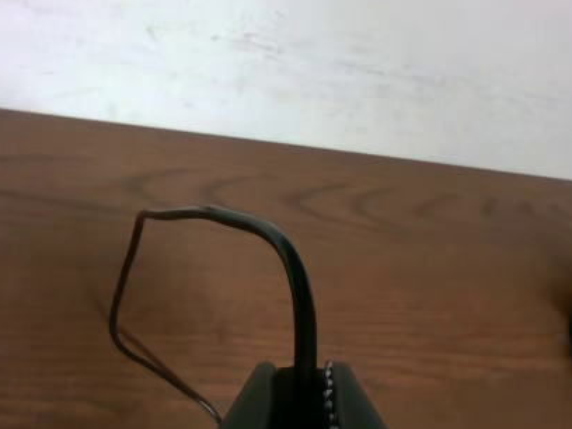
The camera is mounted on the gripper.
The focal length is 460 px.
Relative to the camera, point 400,226 sits at a depth of 0.63 meters.
Relative to the camera, point 502,216 sits at a depth of 0.72 meters.
Relative to the camera, point 466,229 sits at a depth of 0.67 meters.
Relative to the camera, point 187,272 sits at a depth of 0.49 meters.
Relative to the camera, point 6,220 sits at a depth of 0.46 meters.
